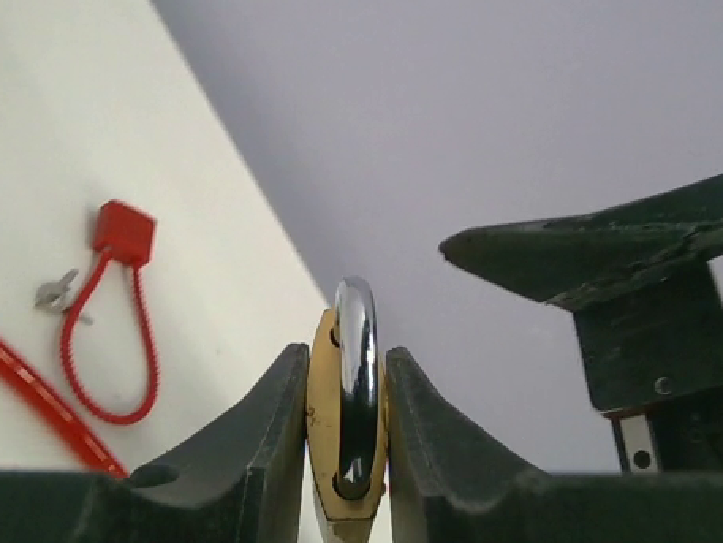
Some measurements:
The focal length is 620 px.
more distant of the point at (380, 35) / the brass padlock at (348, 426): point at (380, 35)
distance camera to the point at (352, 178) (cm): 60
camera-to-point at (132, 385) distance (cm): 34
the point at (372, 467) observed depth (cm): 12
distance between the point at (352, 178) and the brass padlock at (348, 426) (cm): 50
depth at the point at (285, 333) (cm): 49
more distant of the point at (627, 467) / the point at (147, 304): point at (147, 304)
